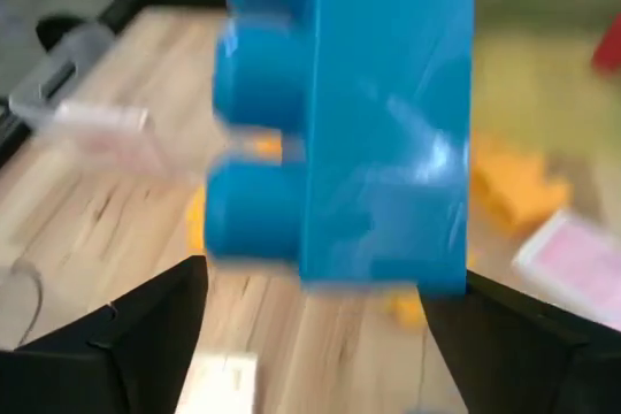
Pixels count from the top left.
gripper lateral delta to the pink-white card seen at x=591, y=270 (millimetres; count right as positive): 209
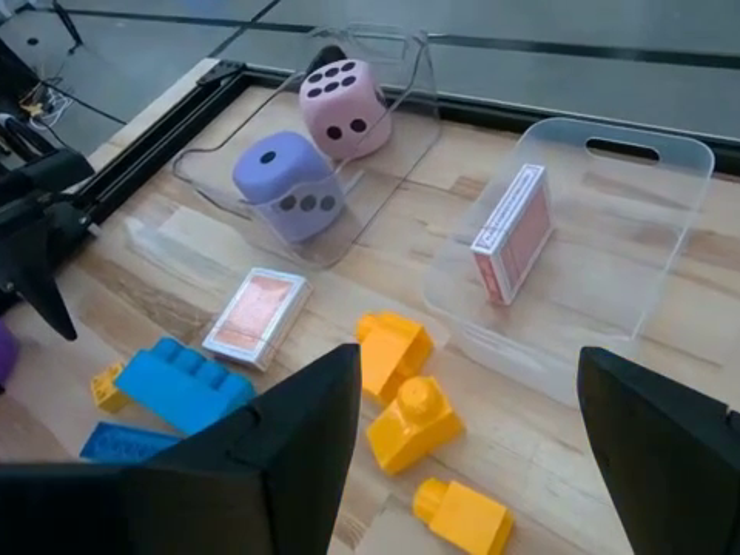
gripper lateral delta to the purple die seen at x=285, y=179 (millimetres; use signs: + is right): -139
